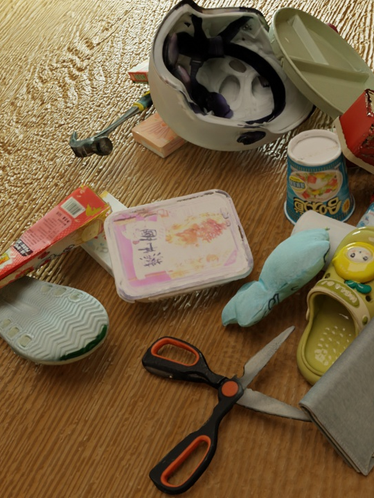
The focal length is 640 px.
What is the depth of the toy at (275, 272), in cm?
74.3
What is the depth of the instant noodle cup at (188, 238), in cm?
82.6
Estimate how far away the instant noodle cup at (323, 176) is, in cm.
84.6
